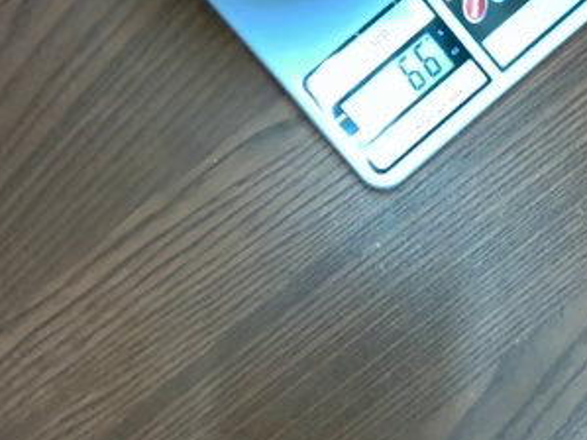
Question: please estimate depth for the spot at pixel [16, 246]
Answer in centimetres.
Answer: roughly 33.1 centimetres

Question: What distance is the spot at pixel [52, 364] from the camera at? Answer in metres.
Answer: roughly 0.322 metres

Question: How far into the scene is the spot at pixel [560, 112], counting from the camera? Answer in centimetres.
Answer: roughly 29.4 centimetres

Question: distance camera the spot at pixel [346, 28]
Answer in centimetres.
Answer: roughly 29.2 centimetres

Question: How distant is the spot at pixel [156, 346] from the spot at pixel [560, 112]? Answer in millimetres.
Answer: roughly 223 millimetres

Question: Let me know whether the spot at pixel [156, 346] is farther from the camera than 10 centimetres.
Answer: yes

